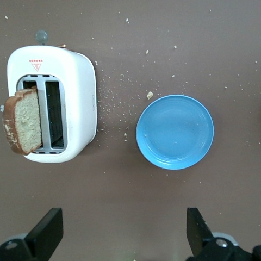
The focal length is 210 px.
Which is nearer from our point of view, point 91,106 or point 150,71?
point 91,106

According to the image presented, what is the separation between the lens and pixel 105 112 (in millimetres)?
553

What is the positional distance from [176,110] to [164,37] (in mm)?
179

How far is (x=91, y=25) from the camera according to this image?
50.5 cm

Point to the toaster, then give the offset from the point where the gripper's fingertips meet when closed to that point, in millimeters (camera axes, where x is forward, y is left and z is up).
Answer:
(54, 104), offset (262, 147, 116)

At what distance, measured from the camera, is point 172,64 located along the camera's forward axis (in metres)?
0.516

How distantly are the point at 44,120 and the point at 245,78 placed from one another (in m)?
0.474

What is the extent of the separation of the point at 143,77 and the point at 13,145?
32.8cm

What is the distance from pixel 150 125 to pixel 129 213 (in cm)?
27.6

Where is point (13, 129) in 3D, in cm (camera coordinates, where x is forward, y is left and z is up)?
(33.1, 18.1, 0.1)

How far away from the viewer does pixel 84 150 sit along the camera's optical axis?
1.904 ft

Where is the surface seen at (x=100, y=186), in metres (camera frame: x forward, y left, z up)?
(0.605, 0.084, -0.160)

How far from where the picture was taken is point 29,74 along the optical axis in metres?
0.381

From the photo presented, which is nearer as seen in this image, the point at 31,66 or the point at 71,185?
the point at 31,66

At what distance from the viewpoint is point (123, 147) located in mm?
573

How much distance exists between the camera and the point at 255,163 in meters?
0.564

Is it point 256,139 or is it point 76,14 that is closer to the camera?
point 76,14

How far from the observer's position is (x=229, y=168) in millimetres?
571
